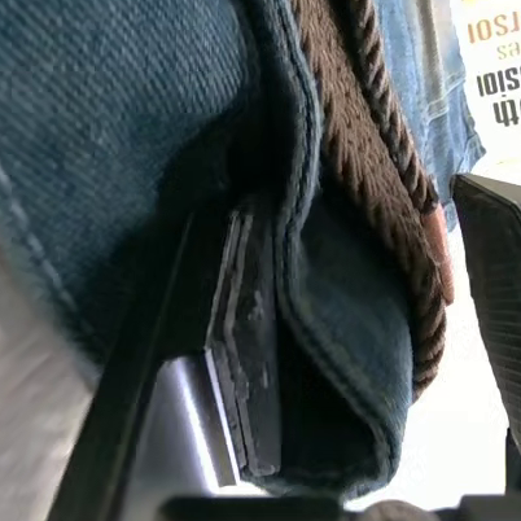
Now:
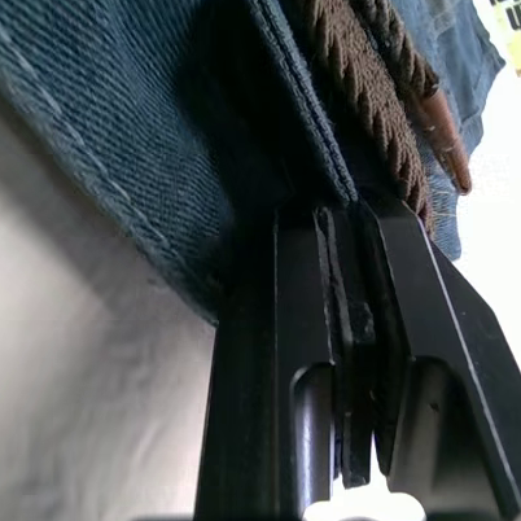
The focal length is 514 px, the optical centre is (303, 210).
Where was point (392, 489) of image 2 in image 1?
out of view
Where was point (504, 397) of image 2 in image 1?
on the gripper
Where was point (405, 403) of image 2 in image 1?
on the gripper
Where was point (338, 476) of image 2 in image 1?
on the gripper
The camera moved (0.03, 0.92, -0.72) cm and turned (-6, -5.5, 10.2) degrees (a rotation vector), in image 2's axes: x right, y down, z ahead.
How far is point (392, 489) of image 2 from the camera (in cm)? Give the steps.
In image 1: out of view, so can't triangulate
Depth by eye: about 6.7 cm
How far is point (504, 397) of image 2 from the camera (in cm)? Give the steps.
In image 1: it moves with the camera, so can't triangulate
Depth by eye: about 5.6 cm
